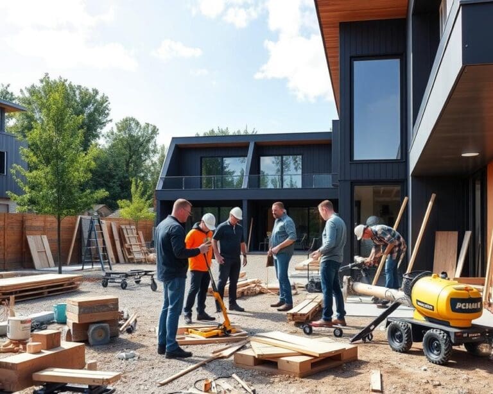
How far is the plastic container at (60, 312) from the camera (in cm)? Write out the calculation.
Edges: (60, 303), (60, 324)
Real size ≈ 33.8 cm
Size in the image = 324 - 303 = 21 px
Focal length ≈ 490 px
Depth = focal length × real size / size in the image = 490 × 33.8 / 21 = 788.7 cm
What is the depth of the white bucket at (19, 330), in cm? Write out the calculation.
Edges: (6, 329), (31, 329)
Real size ≈ 28.6 cm
Size in the image = 31 - 6 = 25 px
Depth = focal length × real size / size in the image = 490 × 28.6 / 25 = 560.6 cm
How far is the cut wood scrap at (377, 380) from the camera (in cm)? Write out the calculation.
Edges: (375, 370), (377, 392)
Real size ≈ 22.9 cm
Size in the image = √((377 - 375)² + (392 - 370)²) = 22 px
Depth = focal length × real size / size in the image = 490 × 22.9 / 22 = 510.0 cm
